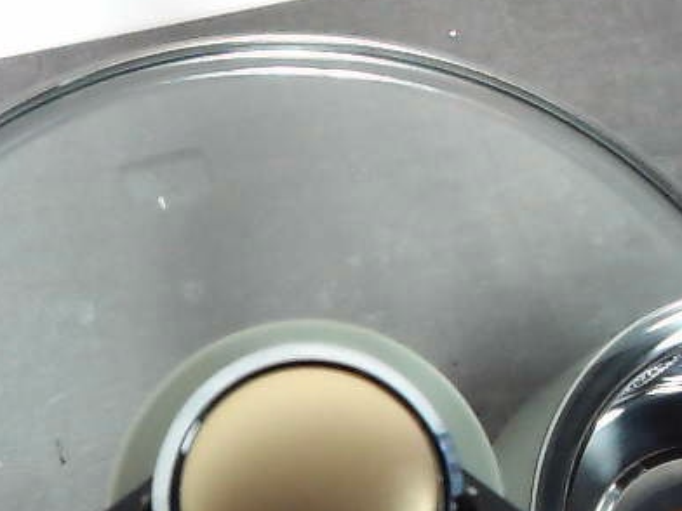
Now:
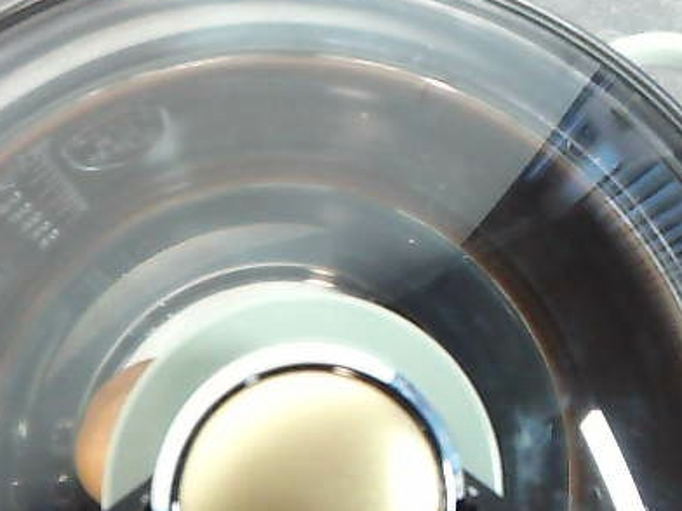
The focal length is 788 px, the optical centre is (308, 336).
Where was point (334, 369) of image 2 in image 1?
moved
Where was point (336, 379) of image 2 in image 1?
moved
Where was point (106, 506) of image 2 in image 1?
on the gripper
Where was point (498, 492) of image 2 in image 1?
on the gripper
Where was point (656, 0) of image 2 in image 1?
out of view
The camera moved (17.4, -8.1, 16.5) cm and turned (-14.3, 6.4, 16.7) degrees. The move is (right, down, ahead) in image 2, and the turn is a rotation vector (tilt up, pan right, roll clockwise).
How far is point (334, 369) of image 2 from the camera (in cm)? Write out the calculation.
Same point in image 1: it moved, so can't triangulate
Depth ≈ 12.1 cm
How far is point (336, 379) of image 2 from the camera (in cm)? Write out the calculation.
Same point in image 1: it moved, so can't triangulate
Depth ≈ 12.0 cm
